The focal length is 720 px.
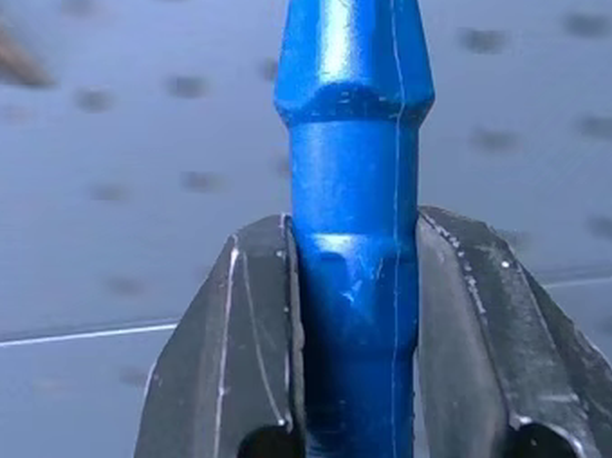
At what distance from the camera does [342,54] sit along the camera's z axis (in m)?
0.091

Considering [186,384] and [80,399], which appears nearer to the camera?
[186,384]

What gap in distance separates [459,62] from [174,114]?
71mm

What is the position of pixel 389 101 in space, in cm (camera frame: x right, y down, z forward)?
(1.1, -1.6, 9.0)

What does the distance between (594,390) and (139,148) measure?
138 mm

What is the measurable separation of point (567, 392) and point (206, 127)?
0.128 metres

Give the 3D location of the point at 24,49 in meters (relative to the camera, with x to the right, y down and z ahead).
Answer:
(-0.073, -0.047, 0.179)

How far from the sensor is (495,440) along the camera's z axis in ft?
0.217

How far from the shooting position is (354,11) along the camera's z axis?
3.61 inches

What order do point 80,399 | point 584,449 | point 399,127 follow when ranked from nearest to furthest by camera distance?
point 584,449 → point 399,127 → point 80,399

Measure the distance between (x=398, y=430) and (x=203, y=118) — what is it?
0.353 ft

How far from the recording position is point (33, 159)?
0.185m

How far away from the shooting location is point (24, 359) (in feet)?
0.640

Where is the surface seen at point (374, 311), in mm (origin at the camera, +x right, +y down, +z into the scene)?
(8, 10, 89)

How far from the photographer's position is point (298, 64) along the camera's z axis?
0.310 ft

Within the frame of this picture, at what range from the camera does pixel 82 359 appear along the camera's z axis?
193mm

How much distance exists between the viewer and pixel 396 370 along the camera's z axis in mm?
91

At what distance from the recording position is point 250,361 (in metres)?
0.069

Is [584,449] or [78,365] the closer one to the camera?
[584,449]

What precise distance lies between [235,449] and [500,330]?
0.029m

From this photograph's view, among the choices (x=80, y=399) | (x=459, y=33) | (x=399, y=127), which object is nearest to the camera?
(x=399, y=127)

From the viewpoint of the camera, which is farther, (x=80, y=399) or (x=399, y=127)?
(x=80, y=399)

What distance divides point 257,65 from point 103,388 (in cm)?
9.5
